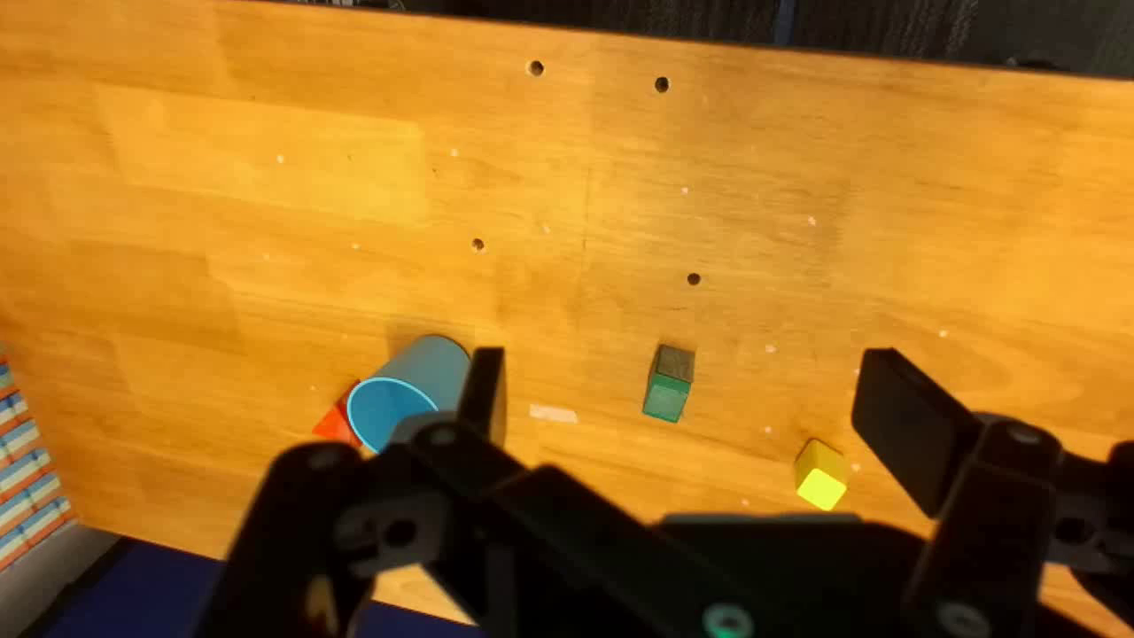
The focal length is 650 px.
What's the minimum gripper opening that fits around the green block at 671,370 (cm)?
3.0 cm
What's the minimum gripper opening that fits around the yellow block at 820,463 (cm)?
4.1 cm
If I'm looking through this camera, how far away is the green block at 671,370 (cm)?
47.3 cm
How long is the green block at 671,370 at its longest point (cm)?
5.3 cm
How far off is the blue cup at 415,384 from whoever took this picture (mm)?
463 mm
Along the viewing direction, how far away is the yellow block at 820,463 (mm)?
479 mm
